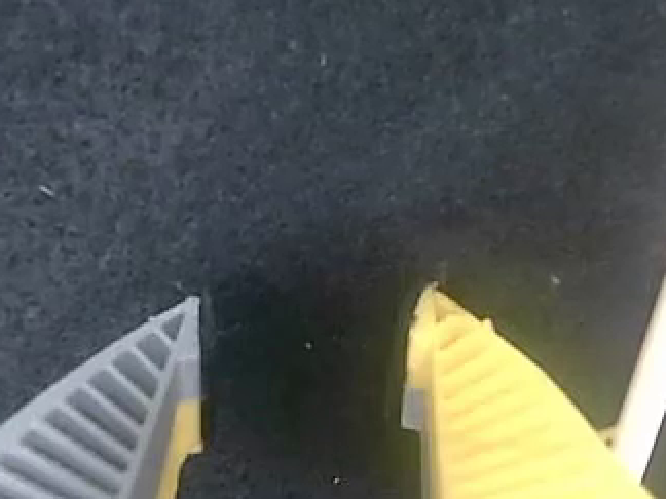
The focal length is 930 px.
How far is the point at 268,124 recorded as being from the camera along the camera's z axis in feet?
0.400

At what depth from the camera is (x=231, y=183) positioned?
12.4cm

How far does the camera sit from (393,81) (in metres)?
0.121

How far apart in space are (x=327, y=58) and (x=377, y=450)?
2.31 inches

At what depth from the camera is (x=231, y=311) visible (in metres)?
0.131

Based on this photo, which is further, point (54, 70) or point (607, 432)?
point (607, 432)

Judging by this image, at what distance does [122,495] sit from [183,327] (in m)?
0.028

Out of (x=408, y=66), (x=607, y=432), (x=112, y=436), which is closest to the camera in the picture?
(x=112, y=436)

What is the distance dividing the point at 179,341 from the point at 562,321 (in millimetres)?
55

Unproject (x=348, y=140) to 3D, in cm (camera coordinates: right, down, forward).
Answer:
(0.2, -1.4, 12.3)

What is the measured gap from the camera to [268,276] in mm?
129

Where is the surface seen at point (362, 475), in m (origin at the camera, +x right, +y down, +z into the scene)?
(0.004, 0.034, 0.142)

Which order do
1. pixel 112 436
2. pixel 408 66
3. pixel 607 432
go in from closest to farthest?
pixel 112 436 → pixel 408 66 → pixel 607 432

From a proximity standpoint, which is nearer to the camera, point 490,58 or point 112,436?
point 112,436

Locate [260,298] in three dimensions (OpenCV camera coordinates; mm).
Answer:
(-10, 7, 130)

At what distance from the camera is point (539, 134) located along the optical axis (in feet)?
0.408

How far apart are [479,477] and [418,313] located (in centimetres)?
3.6

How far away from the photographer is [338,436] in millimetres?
139

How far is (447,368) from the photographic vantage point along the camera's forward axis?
109mm

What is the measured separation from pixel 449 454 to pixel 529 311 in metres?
0.042

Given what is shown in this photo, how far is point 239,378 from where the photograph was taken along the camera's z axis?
135mm

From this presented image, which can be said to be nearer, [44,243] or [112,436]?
[112,436]

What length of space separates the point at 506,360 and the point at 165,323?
0.043m
